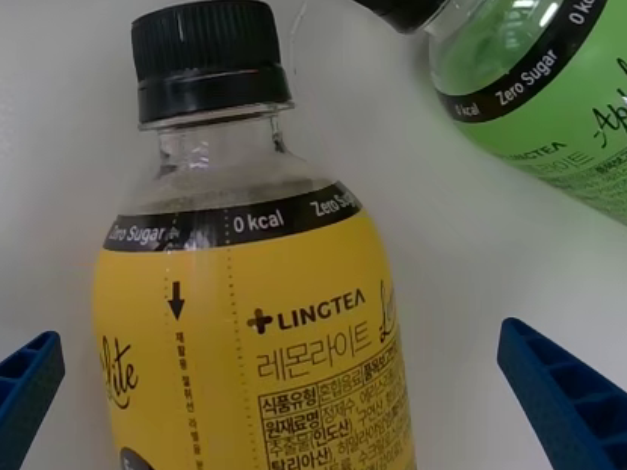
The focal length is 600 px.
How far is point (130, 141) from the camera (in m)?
0.15
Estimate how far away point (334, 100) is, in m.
0.17
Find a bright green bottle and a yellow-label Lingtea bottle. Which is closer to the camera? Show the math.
Bright green bottle: pixel (555, 79), depth ≈ 12.4 cm
Yellow-label Lingtea bottle: pixel (263, 411), depth ≈ 9.9 cm
Compare the depths: 9.9 < 12.4
Closer to the camera: yellow-label Lingtea bottle
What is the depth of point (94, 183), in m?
0.15
